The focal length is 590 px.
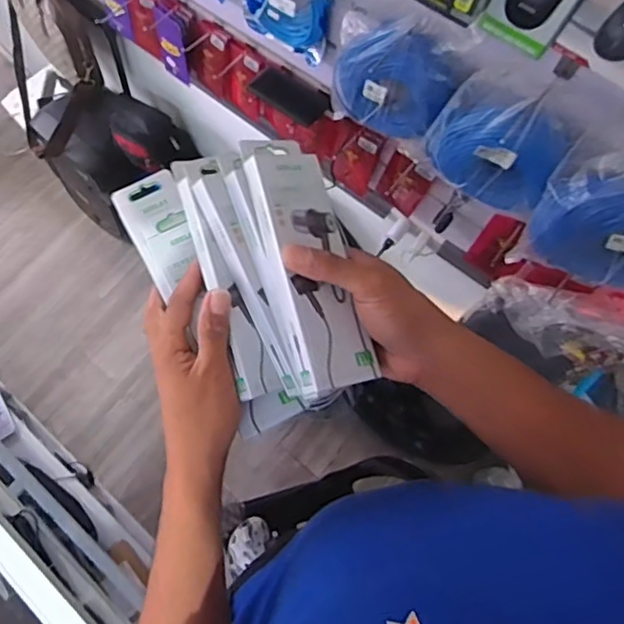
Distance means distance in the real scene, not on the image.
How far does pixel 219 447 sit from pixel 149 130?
3.927 feet

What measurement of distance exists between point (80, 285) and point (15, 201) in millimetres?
465

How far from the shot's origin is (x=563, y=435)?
443 mm

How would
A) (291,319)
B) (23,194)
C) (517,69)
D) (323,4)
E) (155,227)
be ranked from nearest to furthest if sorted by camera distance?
1. (291,319)
2. (155,227)
3. (517,69)
4. (323,4)
5. (23,194)

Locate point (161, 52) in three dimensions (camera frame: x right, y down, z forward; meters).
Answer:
(-0.328, -0.569, 1.188)

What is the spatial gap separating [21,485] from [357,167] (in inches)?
38.93

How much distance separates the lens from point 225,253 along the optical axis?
1.472 feet

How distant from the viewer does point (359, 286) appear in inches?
16.67

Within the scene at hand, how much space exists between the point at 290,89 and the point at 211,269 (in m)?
0.691

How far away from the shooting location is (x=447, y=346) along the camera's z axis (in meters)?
0.436

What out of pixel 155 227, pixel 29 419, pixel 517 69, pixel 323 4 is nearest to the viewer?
pixel 155 227

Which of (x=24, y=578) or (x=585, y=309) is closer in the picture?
(x=24, y=578)

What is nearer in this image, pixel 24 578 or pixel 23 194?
pixel 24 578

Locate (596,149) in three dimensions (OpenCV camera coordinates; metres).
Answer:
(0.342, -0.205, 0.773)

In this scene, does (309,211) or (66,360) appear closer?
(309,211)

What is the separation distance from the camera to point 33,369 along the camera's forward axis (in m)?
1.866

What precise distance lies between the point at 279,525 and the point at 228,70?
3.384 ft

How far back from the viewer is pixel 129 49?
1424 mm

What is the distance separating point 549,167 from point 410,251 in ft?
1.577

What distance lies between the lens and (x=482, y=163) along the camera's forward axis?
833 millimetres

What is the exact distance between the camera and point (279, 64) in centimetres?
102.1

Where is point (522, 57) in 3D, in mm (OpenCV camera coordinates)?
(244, -305, 716)

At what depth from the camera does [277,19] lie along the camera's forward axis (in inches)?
35.77
